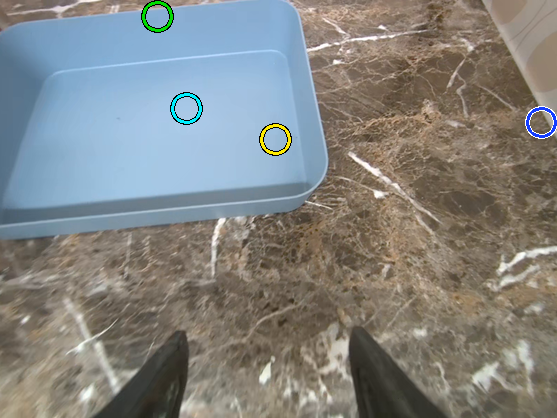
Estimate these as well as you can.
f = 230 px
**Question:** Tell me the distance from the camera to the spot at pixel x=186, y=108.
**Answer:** 0.214 metres.

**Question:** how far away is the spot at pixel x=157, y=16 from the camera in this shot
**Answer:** 0.208 metres.

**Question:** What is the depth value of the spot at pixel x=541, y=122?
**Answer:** 0.217 metres.

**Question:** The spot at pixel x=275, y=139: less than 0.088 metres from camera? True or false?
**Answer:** False.

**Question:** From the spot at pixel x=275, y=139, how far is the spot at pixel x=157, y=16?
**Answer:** 0.153 metres.

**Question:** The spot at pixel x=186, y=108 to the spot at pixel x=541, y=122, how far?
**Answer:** 0.319 metres.

